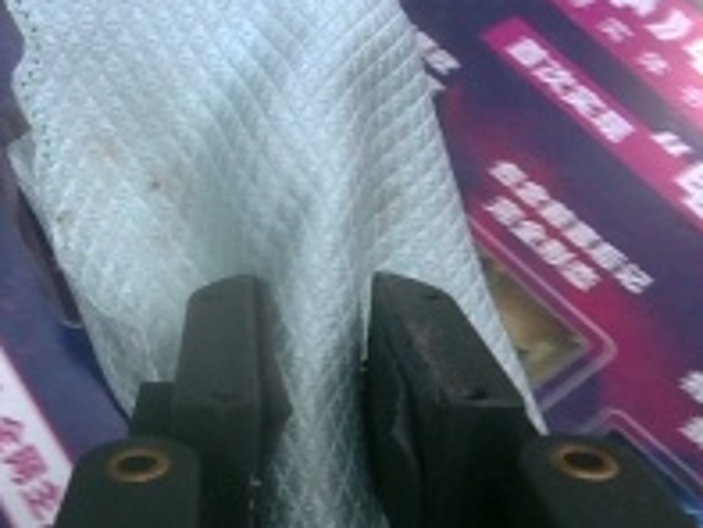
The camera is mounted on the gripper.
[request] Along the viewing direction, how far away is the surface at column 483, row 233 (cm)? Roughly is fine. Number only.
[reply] 13
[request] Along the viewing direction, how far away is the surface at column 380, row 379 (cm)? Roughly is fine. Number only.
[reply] 9
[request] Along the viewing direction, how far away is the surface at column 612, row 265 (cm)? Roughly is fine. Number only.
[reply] 14
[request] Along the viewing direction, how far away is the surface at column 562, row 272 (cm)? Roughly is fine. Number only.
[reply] 14
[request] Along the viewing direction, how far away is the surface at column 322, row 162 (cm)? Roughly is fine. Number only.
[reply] 10
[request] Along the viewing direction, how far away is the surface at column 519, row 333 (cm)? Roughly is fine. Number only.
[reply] 13
